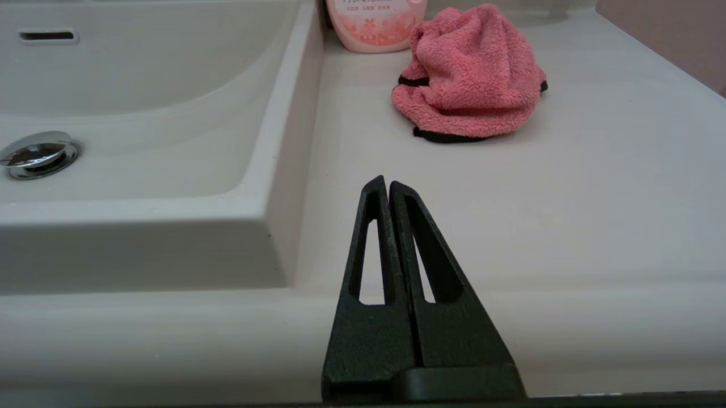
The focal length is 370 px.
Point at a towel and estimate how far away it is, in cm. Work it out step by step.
Pixel: (471, 73)
Edges: (402, 114), (527, 42)
Size in pixels = sqrt((527 - 402)^2 + (114 - 42)^2) = 144 px
Actual size: about 12.0 cm
Depth = focal length * actual size / size in pixels = 370 * 12.0 / 144 = 30.8 cm
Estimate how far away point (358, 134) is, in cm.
31.1
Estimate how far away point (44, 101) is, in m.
0.428
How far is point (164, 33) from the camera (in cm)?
38.6
